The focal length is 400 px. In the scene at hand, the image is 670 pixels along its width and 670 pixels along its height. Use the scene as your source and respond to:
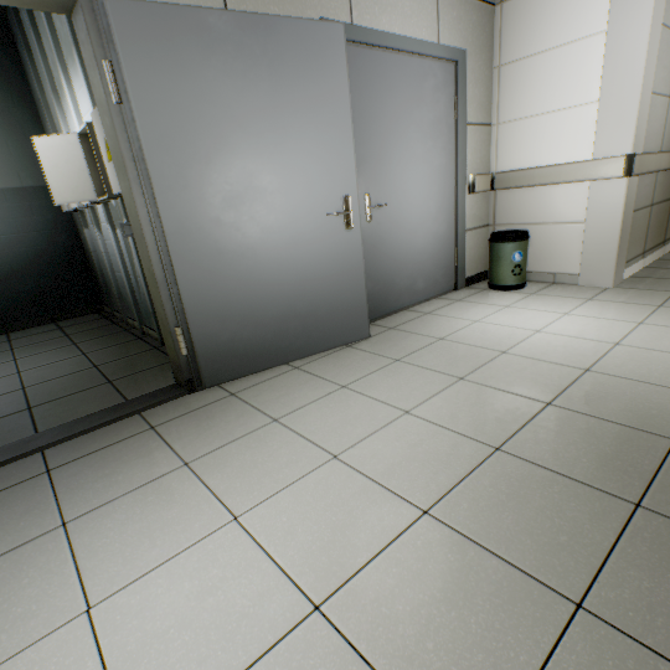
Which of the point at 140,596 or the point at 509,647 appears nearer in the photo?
the point at 509,647

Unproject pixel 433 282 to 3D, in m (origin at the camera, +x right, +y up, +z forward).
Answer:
(1.00, 0.53, 4.07)

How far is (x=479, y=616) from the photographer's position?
1022 millimetres

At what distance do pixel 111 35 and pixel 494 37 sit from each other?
363 cm

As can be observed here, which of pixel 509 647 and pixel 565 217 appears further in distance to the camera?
pixel 565 217

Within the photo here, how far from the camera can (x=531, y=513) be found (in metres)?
1.34

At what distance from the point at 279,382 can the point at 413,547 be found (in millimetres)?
1520

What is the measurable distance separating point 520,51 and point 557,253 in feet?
6.32

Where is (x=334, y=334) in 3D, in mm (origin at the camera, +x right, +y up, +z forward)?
(-5, -3, 2961)

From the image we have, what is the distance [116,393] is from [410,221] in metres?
2.79

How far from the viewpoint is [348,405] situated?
2202mm

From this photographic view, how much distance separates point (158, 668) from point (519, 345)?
258cm

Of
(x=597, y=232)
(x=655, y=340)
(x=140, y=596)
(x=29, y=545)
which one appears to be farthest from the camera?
(x=597, y=232)

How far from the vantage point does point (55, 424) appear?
7.78ft

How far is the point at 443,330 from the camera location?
10.5ft

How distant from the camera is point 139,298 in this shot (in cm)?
391

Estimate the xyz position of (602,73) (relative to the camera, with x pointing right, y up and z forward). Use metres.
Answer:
(2.24, 2.18, 3.46)

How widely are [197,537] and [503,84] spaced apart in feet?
15.5

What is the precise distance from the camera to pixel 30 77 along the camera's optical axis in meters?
4.55

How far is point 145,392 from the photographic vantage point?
105 inches

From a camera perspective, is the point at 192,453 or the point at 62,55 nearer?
the point at 192,453

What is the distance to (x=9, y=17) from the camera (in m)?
4.43

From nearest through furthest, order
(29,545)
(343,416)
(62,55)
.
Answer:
(29,545) < (343,416) < (62,55)
